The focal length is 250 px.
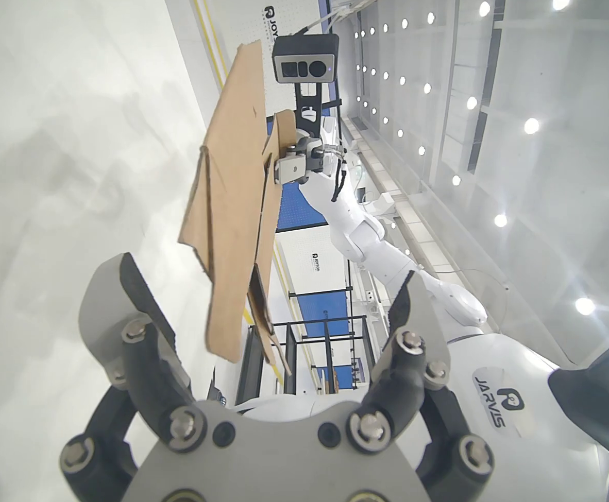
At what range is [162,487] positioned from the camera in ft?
0.140

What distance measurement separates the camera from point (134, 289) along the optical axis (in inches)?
3.11

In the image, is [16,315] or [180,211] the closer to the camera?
[16,315]

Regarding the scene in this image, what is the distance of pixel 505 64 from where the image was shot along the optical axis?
3378 millimetres

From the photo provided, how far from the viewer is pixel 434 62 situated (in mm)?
4549

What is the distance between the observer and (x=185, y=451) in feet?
0.159

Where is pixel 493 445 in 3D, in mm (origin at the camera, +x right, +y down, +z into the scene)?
(252, 256, 313)

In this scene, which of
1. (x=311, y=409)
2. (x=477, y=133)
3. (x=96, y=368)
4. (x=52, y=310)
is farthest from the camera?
(x=477, y=133)

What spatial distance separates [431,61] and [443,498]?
621.2 centimetres

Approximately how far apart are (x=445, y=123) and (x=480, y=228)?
6.615 ft

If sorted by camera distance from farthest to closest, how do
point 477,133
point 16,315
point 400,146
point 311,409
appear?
point 400,146
point 477,133
point 311,409
point 16,315

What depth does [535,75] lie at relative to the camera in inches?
119.81

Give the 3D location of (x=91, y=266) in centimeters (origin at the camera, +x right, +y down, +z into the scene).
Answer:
(-21.0, 1.5, 21.9)

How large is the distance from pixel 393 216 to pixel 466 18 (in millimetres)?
3658

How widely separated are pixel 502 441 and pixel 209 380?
453 mm

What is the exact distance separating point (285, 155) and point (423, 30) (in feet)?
20.657

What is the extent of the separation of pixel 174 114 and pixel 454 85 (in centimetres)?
542.5

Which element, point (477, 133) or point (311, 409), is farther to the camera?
point (477, 133)

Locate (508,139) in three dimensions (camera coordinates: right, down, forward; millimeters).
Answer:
(2846, -1554, 3582)

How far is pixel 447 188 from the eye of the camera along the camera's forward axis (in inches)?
193.63

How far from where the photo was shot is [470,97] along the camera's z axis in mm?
4060

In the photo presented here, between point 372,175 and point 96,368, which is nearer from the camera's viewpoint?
point 96,368

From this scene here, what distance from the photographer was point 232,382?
182.8 centimetres
